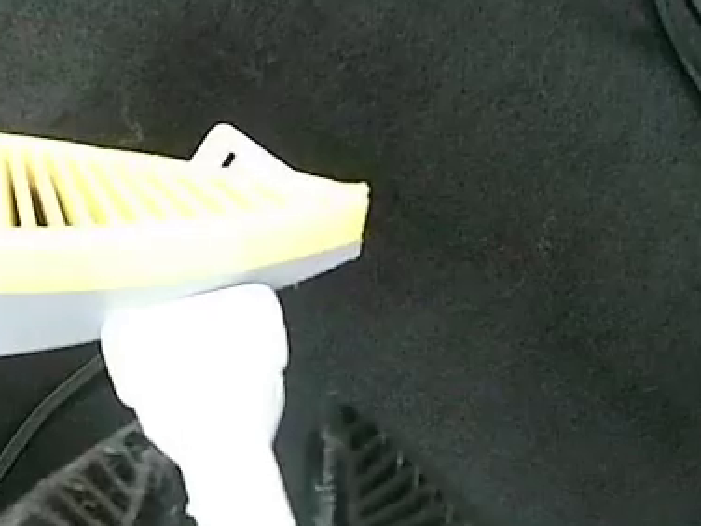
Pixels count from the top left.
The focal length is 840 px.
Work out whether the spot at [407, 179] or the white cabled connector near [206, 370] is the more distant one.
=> The spot at [407, 179]
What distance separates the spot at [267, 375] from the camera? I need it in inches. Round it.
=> 5 inches
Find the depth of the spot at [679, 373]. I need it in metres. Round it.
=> 0.28 metres
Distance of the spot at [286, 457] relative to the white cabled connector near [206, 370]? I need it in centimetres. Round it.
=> 16 centimetres
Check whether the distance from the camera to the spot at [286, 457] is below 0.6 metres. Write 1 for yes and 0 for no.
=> 1
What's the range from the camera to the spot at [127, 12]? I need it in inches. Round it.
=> 10 inches
